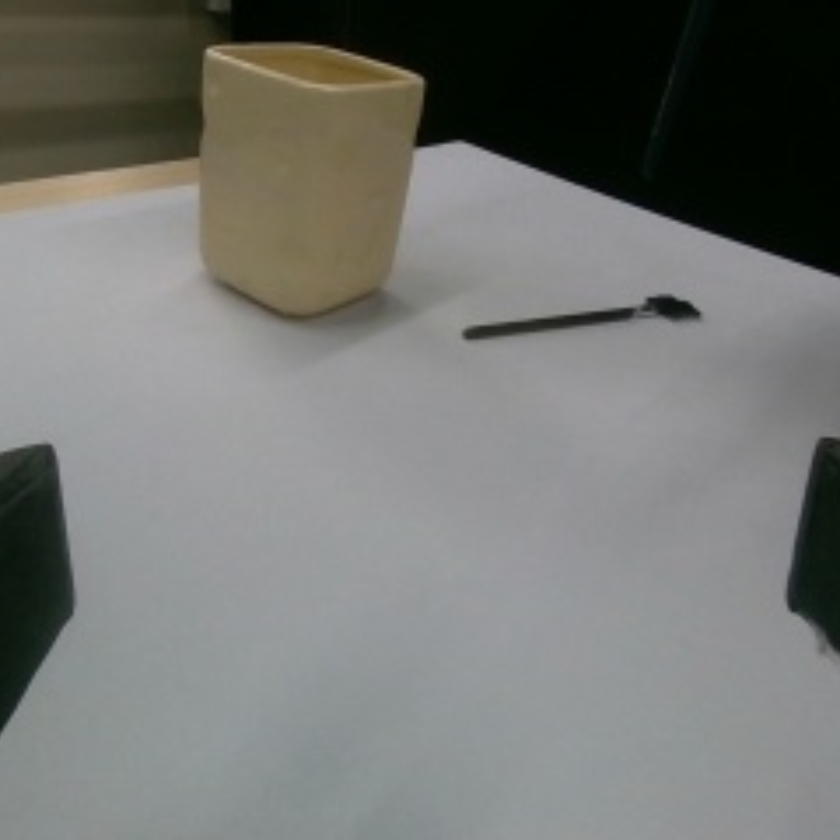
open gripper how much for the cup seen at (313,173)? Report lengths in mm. approx. 98 millimetres
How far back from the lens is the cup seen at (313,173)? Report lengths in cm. approx. 32.4 centimetres
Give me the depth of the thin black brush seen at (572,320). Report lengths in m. approx. 0.409 metres
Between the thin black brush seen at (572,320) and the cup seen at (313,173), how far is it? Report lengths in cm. approx. 16.8 centimetres
